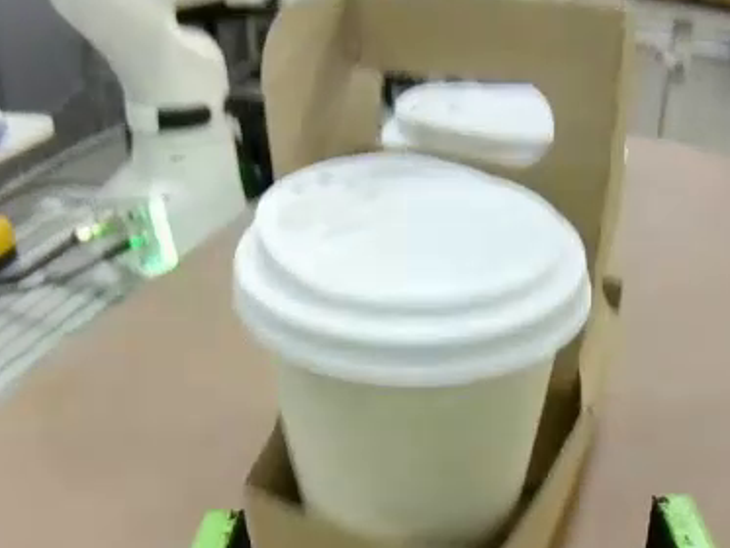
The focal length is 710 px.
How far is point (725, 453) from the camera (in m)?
0.347
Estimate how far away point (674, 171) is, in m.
0.676
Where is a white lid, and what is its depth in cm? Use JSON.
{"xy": [392, 267], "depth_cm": 16.0}
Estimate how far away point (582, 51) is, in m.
0.184
